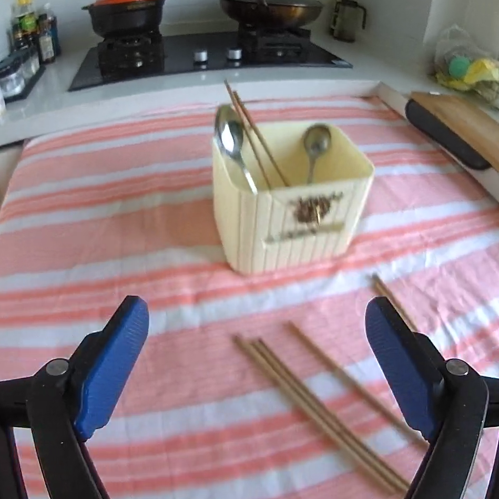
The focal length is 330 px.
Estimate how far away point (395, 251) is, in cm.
41.0
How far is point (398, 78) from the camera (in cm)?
81.3
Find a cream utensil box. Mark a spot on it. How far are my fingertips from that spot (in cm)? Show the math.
Where the fingertips would meet: pixel (254, 298), depth ≈ 13.1 cm
Cream utensil box: pixel (303, 223), depth ≈ 33.4 cm
Forward = object depth − fingertip depth = 33.4 − 13.1 = 20.3 cm
Right of the fingertips ≈ 5.0 cm
Down from the fingertips ≈ -2.5 cm
Total distance = √(forward² + right² + down²) = √(20.3² + 5.0² + (-2.5)²) = 21.1 cm
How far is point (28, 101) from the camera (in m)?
0.597
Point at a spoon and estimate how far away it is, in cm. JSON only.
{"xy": [317, 137], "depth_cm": 40.8}
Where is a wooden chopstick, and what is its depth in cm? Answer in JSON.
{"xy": [303, 337], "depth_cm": 31.6}
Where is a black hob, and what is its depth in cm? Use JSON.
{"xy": [136, 57], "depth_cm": 74.8}
